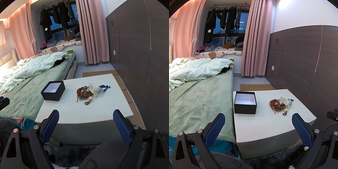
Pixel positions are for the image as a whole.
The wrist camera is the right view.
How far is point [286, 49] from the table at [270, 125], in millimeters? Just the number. 1238
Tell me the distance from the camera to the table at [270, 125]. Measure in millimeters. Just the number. 316
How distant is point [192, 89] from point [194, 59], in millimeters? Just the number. 1279
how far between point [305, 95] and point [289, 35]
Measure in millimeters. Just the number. 962
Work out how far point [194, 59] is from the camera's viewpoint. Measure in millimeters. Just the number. 1334
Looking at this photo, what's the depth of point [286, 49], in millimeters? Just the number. 1170
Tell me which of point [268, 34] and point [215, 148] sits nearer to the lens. point [215, 148]
